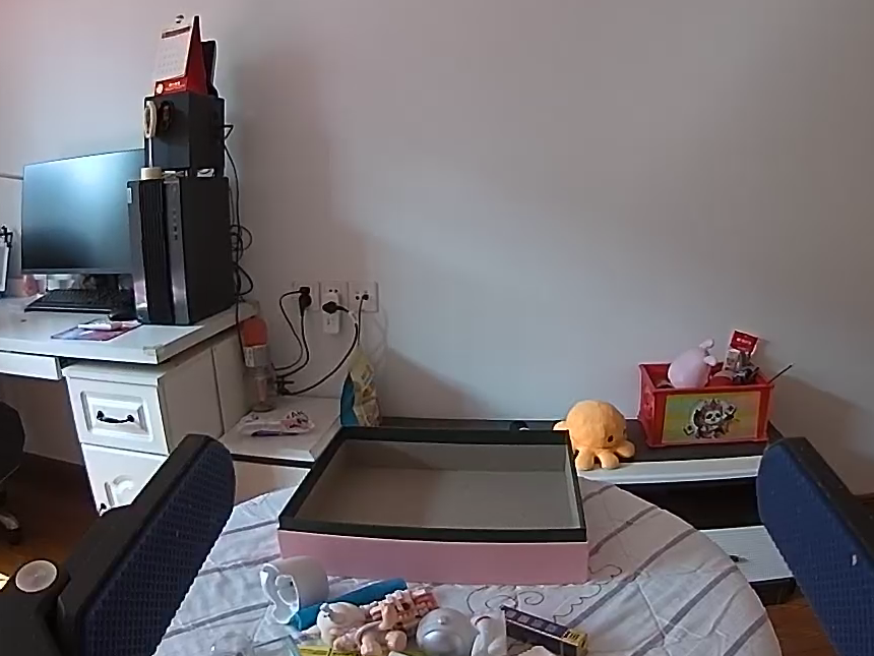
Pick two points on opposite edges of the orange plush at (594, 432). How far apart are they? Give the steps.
Physical size ≈ 17.6 cm
Opposite edges: (578, 402), (614, 467)
Size in pixels = √((614 − 578)² + (467 − 402)²) = 74 px
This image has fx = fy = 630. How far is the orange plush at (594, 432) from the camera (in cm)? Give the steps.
Distance from the camera = focal length × physical size ÷ size in pixels = 630 × 17.6 ÷ 74 = 149.8 cm
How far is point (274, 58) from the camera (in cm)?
163.4
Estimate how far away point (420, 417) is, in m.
1.709
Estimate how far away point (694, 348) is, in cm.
152.4
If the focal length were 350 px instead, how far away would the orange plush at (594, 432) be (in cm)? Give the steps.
Distance from the camera = focal length × physical size ÷ size in pixels = 350 × 17.6 ÷ 74 = 83.2 cm
